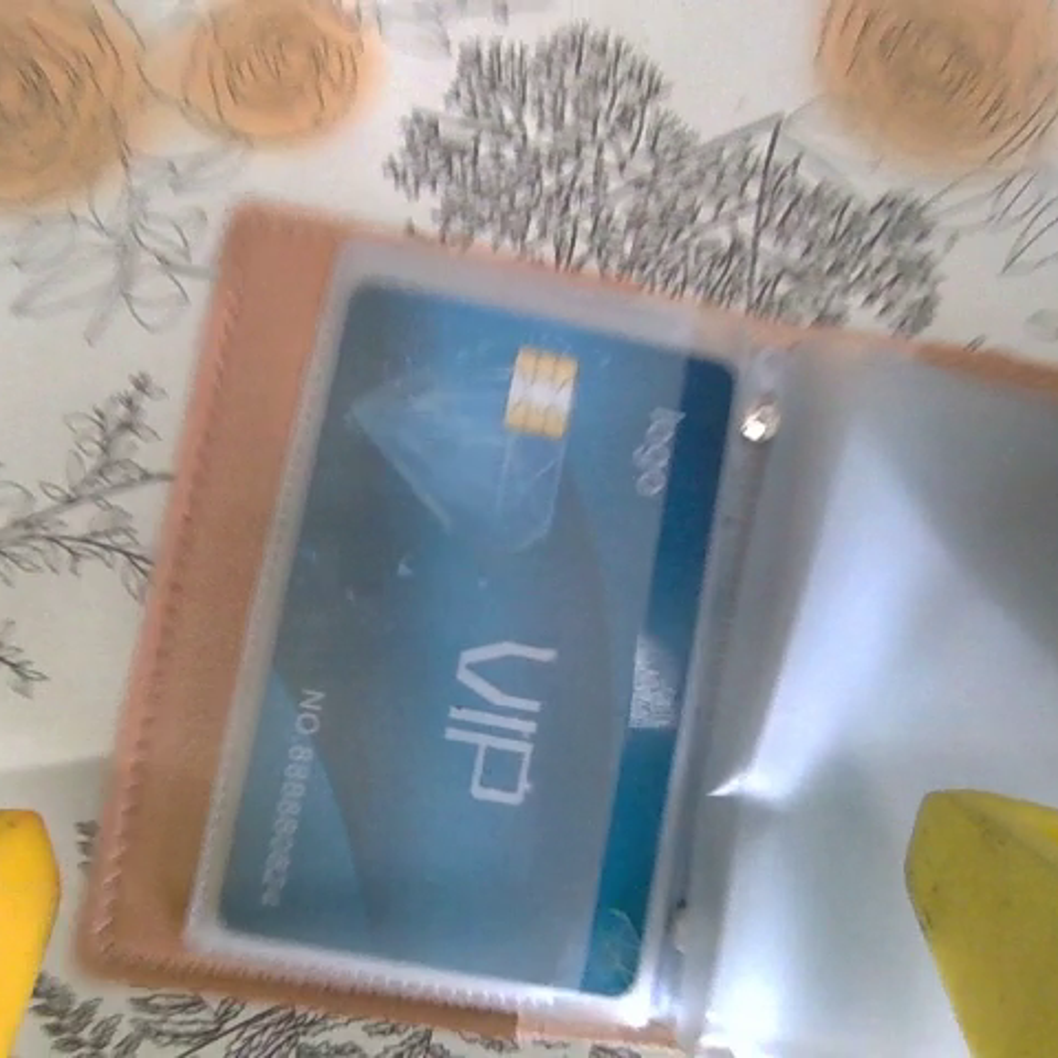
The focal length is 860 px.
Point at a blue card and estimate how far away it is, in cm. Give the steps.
Pixel: (452, 792)
Endpoints: (419, 965), (523, 314)
Apparent size = sqrt((523 - 419)**2 + (965 - 314)**2) = 659 px
True size ~ 9.3 cm
Distance from the camera = focal length * true size / apparent size = 860 * 9.3 / 659 = 12.1 cm
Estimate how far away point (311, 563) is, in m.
0.12
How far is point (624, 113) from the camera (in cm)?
13.4
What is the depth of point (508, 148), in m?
0.13
